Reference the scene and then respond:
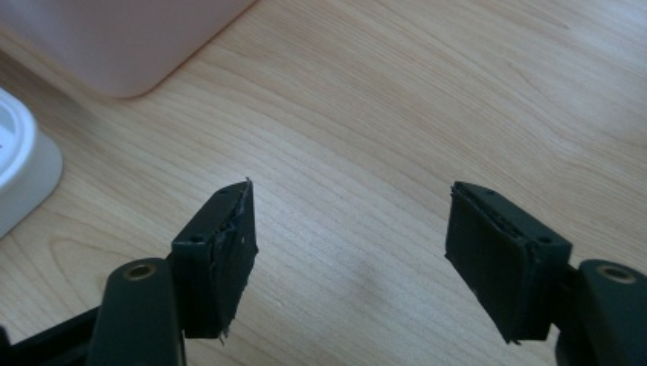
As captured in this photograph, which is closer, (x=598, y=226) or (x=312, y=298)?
(x=312, y=298)

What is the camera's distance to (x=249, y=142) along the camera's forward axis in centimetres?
16.7

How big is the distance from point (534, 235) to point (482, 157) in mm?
119

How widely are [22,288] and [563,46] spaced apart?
1.046ft

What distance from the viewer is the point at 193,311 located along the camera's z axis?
0.224 ft

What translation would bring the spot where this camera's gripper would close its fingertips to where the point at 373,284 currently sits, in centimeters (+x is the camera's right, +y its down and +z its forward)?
(1.3, 3.8, 3.4)

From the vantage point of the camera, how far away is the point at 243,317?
136mm

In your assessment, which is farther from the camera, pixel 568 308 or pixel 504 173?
pixel 504 173

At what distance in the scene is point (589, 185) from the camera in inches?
6.94

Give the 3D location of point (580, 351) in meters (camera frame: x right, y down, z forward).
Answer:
(0.047, 0.031, 0.061)

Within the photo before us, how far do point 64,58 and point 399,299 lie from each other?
0.18m

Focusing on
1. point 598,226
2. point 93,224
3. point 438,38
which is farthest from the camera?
point 438,38

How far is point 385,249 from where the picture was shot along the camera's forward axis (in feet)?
0.50

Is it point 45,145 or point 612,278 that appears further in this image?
point 45,145

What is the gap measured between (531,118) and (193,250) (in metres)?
0.20

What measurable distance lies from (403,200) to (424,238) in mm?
21

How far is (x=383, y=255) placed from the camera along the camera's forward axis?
5.98 inches

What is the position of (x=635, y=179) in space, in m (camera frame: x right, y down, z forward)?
(0.171, -0.002, 0.181)

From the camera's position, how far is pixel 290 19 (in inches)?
7.92

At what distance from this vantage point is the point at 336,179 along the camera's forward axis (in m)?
0.16

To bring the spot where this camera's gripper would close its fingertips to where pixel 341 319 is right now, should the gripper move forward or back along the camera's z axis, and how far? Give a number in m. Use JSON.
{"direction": "forward", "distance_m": 0.027}

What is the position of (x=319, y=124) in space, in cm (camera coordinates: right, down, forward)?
(-0.2, -3.1, 17.5)

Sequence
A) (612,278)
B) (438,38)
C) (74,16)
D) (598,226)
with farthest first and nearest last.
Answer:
(438,38) → (598,226) → (74,16) → (612,278)

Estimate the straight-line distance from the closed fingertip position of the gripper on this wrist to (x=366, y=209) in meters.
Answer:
0.05

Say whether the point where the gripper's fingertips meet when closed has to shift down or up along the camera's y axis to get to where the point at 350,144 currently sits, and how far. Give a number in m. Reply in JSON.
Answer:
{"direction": "up", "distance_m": 0.026}

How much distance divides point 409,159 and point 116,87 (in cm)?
14.9

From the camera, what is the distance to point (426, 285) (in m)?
0.15
